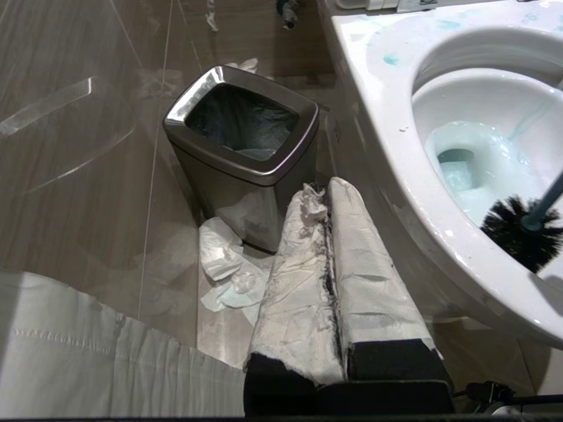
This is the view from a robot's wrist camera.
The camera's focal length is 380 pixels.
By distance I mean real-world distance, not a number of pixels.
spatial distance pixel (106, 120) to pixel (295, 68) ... 743 mm
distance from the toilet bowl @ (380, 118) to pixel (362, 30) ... 170 mm
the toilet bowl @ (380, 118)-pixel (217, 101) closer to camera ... the toilet bowl @ (380, 118)
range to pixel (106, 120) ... 482 mm
